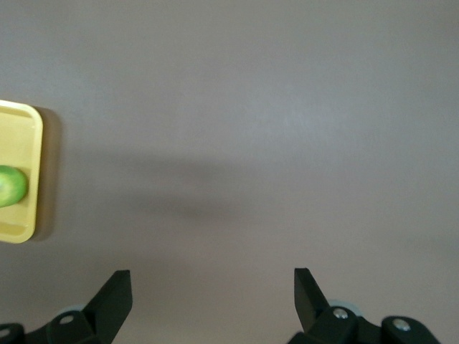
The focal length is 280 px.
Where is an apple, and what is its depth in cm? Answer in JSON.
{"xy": [12, 185], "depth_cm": 48.7}
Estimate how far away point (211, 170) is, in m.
0.519
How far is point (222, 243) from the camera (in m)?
0.536
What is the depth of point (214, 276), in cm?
54.5
